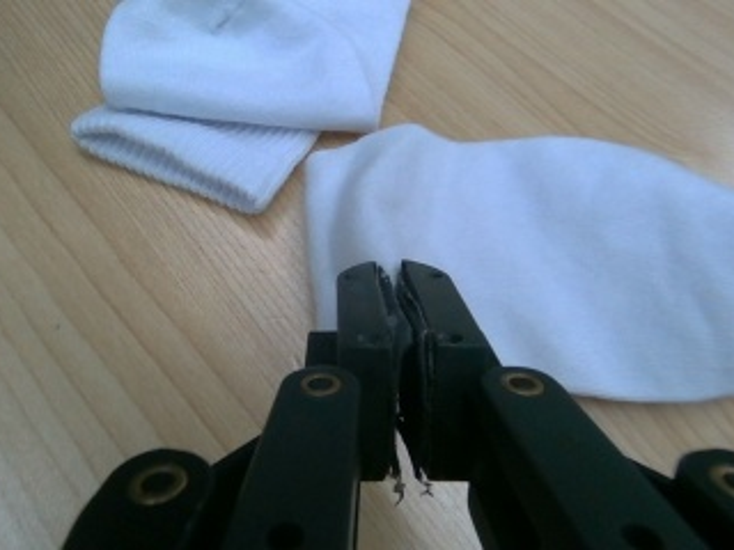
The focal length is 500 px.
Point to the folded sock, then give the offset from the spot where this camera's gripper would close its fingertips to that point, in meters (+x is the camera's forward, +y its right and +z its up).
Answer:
(253, 69), offset (0.048, -0.041, 0.073)

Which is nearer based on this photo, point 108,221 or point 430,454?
point 430,454

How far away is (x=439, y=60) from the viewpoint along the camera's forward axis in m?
0.188

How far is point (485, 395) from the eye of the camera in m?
0.070

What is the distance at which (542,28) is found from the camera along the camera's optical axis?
7.80 inches

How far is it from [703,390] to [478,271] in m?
0.068

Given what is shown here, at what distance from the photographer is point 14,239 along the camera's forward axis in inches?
5.84

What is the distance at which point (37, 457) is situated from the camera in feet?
0.410

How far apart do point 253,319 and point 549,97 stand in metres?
0.133

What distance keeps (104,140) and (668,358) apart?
178 millimetres

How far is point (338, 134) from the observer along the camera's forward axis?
17.0cm

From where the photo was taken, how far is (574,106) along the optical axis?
0.183 meters

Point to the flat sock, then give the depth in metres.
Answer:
(574,262), 0.133 metres

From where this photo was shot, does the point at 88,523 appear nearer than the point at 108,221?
Yes

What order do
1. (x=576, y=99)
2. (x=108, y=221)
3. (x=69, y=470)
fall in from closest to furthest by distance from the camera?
(x=69, y=470) → (x=108, y=221) → (x=576, y=99)

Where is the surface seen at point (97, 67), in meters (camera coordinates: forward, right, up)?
(0.177, -0.099, 0.076)

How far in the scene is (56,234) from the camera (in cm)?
15.0

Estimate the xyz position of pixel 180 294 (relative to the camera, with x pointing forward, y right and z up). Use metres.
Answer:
(0.145, -0.055, -0.006)

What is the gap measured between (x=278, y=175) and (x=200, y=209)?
28mm
